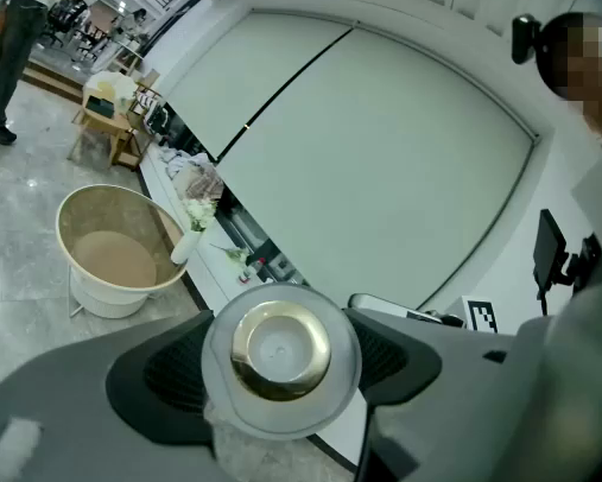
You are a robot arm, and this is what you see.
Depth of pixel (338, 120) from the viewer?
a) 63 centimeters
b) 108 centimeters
b)
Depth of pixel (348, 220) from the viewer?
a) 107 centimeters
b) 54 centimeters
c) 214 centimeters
a)
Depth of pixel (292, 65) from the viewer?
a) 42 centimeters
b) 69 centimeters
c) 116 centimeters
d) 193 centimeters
c)
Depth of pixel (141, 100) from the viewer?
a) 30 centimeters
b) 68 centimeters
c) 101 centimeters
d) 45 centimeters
c)
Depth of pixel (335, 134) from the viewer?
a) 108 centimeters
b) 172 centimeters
a)
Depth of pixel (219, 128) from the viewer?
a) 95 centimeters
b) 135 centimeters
b)
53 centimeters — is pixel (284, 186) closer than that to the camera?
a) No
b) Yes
a)
